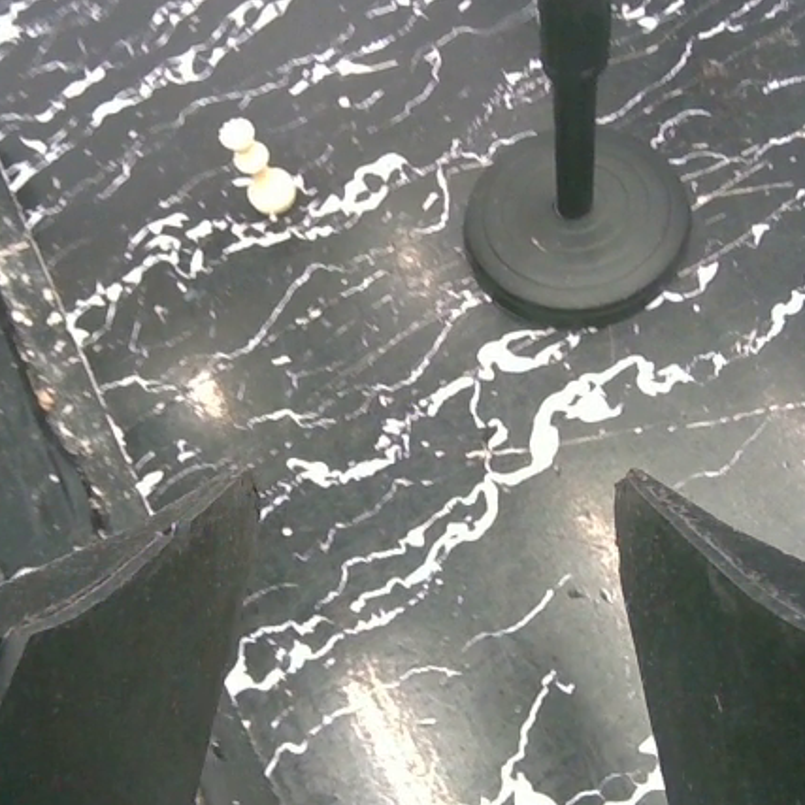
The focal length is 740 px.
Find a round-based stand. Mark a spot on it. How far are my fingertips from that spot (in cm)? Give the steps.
Where the fingertips would meet: at (432, 490), depth ≈ 14.9 cm
Round-based stand: at (562, 272), depth ≈ 34.2 cm
Ahead = object depth - fingertip depth = 34.2 - 14.9 = 19.3 cm
Right of the fingertips ≈ 5.8 cm
Down from the fingertips ≈ -7.5 cm
Distance = √(ahead² + right² + down²) = √(19.3² + 5.8² + (-7.5)²) = 21.5 cm
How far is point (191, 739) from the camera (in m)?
0.111
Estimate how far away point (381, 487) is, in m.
0.336
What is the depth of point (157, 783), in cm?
9.8
